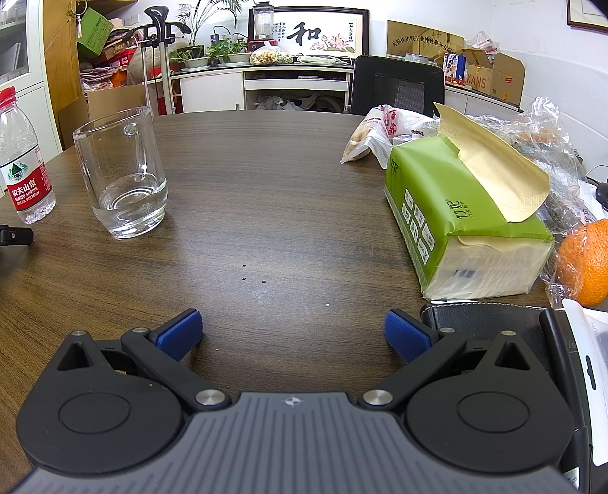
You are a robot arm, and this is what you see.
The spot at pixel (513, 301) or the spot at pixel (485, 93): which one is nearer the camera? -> the spot at pixel (513, 301)
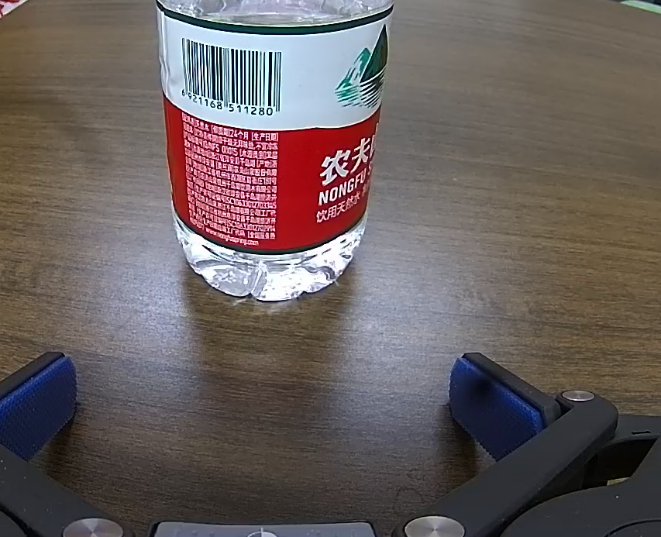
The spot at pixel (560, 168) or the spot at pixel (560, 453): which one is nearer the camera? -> the spot at pixel (560, 453)
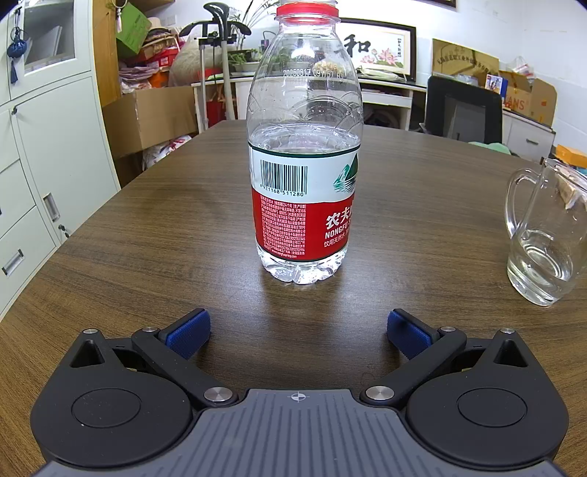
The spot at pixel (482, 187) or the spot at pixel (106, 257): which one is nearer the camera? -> the spot at pixel (106, 257)
